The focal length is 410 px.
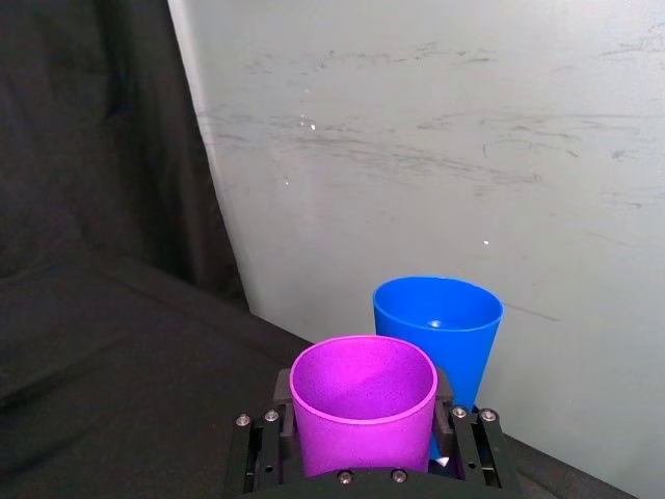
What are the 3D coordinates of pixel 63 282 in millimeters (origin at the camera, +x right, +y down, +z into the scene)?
(-421, 50, 638)

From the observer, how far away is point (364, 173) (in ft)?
2.204

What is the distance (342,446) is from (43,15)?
31.01 inches

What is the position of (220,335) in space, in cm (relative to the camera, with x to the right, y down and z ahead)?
(-13.3, 10.2, 49.0)

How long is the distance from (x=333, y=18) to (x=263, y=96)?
0.213 m

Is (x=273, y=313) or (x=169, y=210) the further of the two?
(x=273, y=313)

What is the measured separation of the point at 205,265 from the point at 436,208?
554 mm

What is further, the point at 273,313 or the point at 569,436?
the point at 273,313

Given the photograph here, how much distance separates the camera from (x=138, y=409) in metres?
0.391

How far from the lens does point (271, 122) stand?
2.534 ft

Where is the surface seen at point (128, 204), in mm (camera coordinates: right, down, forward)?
(-387, -88, 775)

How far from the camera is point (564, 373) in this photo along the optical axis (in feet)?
1.874

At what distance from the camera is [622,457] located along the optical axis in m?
0.561

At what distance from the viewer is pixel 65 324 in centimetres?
52.9

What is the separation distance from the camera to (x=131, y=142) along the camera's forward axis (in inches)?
29.57

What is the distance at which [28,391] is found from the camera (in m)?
0.421

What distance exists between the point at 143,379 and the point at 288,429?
0.349m

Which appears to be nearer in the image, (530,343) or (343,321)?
(530,343)

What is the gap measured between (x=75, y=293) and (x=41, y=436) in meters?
0.281

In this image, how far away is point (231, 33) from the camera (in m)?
0.756

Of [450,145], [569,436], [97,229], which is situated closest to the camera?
[450,145]

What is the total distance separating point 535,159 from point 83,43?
27.93 inches

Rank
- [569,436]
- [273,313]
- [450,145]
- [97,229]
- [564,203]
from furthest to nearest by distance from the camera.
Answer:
[273,313], [97,229], [569,436], [450,145], [564,203]
